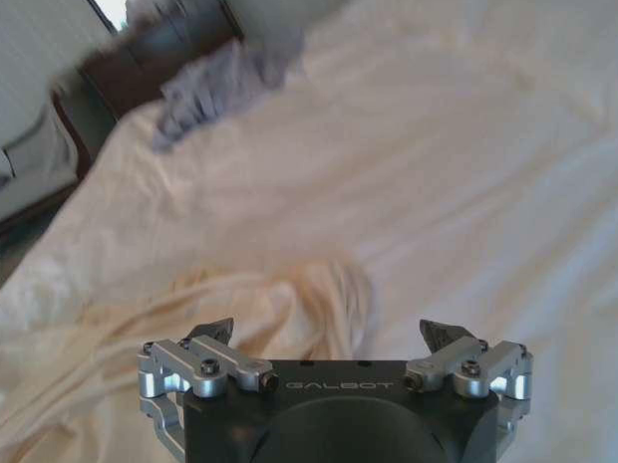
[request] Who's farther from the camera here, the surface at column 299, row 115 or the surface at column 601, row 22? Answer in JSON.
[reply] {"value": "surface at column 299, row 115"}
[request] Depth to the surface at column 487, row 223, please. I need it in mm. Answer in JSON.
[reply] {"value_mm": 376}
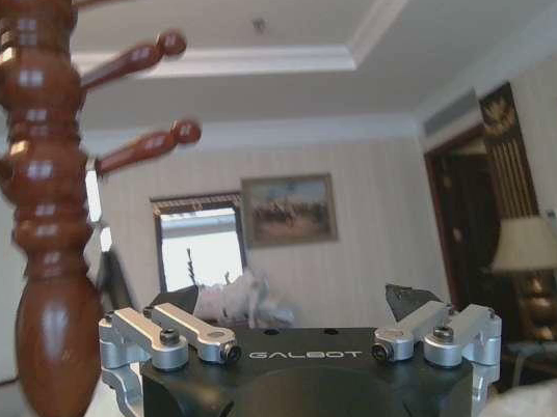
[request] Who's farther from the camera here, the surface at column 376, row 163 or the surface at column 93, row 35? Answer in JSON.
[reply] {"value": "surface at column 376, row 163"}
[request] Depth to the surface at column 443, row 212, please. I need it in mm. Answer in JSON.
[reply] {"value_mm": 3768}
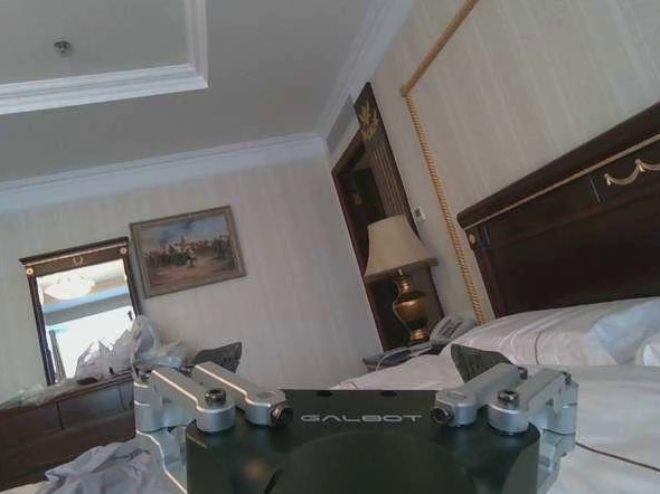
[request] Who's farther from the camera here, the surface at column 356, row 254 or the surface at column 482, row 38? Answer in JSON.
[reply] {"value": "surface at column 356, row 254"}
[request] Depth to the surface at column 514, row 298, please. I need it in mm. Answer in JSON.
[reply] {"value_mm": 1932}
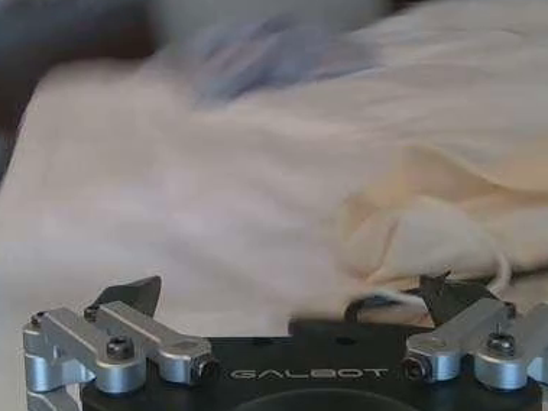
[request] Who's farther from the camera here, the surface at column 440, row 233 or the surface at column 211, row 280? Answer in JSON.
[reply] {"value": "surface at column 211, row 280"}
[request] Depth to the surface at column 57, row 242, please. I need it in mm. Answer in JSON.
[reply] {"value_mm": 508}
